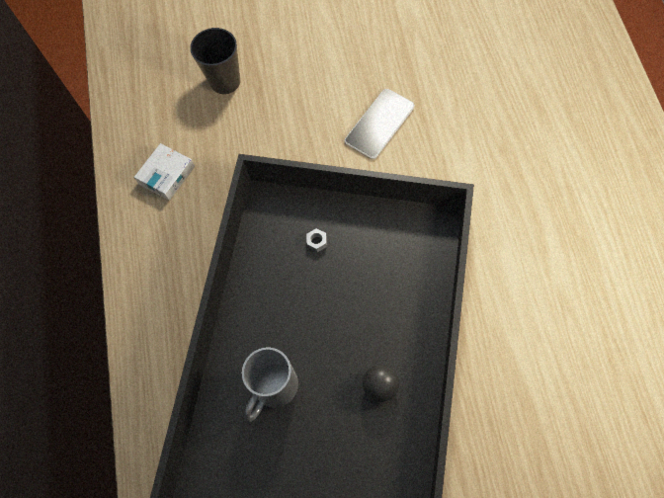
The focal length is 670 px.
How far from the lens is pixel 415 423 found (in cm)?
102.8

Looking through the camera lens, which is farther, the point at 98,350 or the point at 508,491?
the point at 98,350

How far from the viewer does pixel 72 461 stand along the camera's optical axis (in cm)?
145.7

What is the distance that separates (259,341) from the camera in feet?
3.586

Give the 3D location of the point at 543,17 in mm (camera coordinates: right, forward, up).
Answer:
(423, 1312, 463)

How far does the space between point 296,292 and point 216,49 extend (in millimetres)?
488

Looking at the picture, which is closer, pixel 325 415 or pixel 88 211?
pixel 325 415

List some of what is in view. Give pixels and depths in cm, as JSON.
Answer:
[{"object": "phone", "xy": [378, 124], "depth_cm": 123.0}, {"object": "cup", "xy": [216, 51], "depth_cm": 126.1}, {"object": "box", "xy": [164, 171], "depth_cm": 119.6}, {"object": "nut", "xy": [320, 244], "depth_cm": 113.3}]

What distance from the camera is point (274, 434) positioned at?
1.036m

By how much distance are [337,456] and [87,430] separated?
2.619ft

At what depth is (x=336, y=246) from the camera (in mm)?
1148

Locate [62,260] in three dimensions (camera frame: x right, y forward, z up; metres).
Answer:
(-0.639, 1.636, -0.027)

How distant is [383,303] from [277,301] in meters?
0.177

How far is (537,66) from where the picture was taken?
4.162 ft

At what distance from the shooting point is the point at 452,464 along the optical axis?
100.4cm

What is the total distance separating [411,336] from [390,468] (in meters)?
0.208

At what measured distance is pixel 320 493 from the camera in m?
0.999
